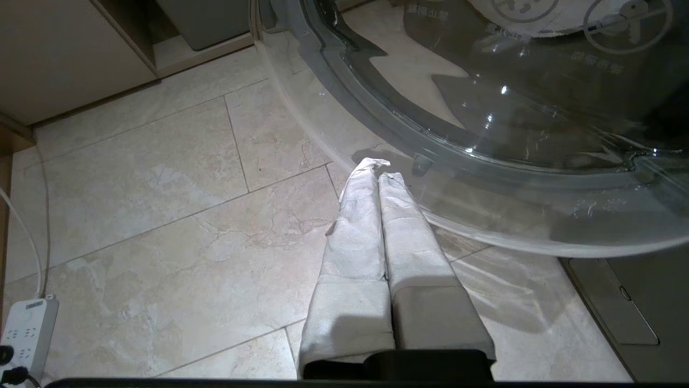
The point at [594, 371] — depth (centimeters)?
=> 63.2
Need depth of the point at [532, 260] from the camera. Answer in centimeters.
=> 71.7
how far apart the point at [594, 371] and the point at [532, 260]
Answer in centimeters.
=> 21.4
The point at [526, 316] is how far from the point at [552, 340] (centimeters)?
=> 5.9
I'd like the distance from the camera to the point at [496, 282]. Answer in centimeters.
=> 71.5
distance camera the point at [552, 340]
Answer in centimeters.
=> 66.0
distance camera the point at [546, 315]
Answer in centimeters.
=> 67.8
